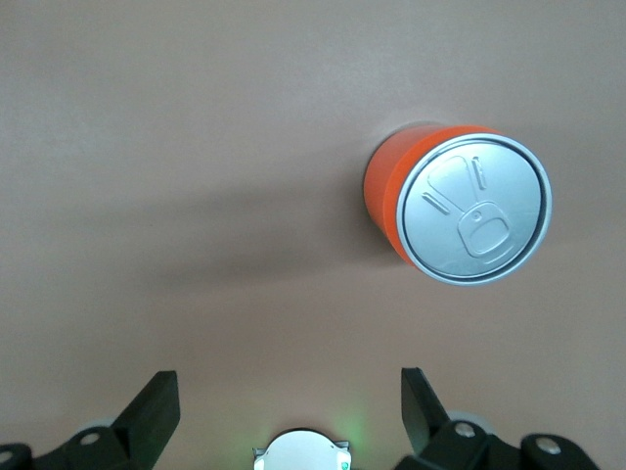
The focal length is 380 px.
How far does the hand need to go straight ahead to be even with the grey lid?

24 cm.

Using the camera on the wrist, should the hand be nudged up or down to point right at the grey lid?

Up.

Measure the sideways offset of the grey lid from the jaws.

Right 18 cm.

